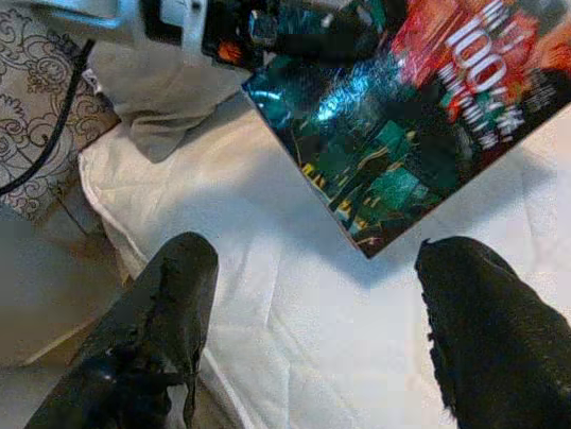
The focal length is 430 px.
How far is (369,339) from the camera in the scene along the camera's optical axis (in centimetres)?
29.0

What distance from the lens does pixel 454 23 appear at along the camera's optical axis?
26.1 centimetres

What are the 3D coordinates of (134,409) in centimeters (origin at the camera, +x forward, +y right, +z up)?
(6.1, -2.1, -2.8)

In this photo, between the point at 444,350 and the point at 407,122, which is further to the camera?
the point at 407,122

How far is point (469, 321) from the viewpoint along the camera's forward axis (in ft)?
0.252

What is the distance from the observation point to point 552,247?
1.013 feet

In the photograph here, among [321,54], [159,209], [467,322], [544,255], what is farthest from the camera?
[159,209]

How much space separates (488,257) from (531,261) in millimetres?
257

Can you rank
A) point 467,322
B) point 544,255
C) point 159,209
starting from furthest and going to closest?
point 159,209 > point 544,255 > point 467,322

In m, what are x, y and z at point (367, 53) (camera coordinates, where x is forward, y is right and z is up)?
(0.257, 0.049, 0.096)

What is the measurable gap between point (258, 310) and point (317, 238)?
0.241ft

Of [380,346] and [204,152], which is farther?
[204,152]

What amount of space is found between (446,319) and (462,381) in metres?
0.013

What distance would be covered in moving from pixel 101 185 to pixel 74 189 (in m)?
0.079

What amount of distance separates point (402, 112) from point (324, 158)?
0.057 metres

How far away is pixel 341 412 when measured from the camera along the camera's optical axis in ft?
0.906

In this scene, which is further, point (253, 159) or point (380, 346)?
point (253, 159)

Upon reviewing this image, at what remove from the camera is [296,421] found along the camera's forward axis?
0.961ft

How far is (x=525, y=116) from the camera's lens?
27.2 cm

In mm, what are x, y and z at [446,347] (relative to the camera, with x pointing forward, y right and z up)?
(87, 32, -27)

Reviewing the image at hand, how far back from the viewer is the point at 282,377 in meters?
0.304

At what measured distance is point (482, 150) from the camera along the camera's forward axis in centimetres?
27.4
